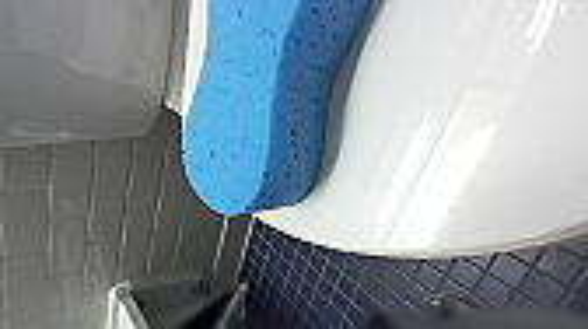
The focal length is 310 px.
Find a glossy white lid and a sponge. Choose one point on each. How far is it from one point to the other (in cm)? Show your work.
Glossy white lid: at (453, 180), depth: about 16.9 cm
Sponge: at (281, 40), depth: about 18.9 cm
Gap across the image: about 12.8 cm
Depth gap = 18.9 - 16.9 = 2.0 cm
Distance = sqrt(gap across the image^2 + depth gap^2) = sqrt(12.8^2 + 2.0^2) = 13.0 cm
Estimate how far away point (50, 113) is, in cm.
40.5
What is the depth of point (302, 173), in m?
0.223
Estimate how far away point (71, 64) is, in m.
0.381
